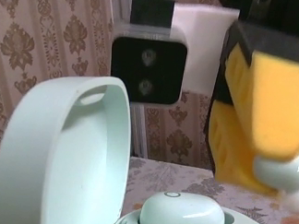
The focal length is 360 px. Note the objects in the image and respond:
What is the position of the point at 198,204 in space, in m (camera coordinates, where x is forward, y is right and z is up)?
(0.083, 0.012, -0.022)

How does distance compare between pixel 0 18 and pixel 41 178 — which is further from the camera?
pixel 0 18

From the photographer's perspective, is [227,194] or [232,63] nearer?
[232,63]

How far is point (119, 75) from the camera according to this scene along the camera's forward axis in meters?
0.202

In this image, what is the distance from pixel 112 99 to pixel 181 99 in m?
0.750

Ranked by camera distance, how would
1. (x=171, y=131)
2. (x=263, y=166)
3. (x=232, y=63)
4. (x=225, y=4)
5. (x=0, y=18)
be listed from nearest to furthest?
(x=263, y=166)
(x=232, y=63)
(x=225, y=4)
(x=0, y=18)
(x=171, y=131)

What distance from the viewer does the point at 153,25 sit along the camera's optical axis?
0.200 meters

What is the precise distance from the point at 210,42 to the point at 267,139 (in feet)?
0.304

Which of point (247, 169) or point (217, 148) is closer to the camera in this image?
point (247, 169)

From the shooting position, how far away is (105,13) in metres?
0.796

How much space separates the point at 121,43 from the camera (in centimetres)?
19.4

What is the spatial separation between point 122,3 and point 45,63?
0.794 ft

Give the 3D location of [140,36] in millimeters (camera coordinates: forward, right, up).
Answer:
(192, -4, 39)

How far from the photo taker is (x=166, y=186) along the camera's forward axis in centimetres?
71.6

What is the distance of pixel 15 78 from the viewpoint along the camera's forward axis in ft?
1.990

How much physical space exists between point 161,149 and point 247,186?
2.573 ft

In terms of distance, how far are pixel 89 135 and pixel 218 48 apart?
0.131 metres

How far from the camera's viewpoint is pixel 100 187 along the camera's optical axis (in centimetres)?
9.4

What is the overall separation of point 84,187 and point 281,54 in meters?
0.091

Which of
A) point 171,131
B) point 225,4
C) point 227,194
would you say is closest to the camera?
point 225,4

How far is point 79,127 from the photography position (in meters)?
0.083

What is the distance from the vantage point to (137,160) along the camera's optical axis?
0.845m

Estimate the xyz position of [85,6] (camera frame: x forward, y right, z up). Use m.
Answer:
(0.739, -0.123, 0.203)
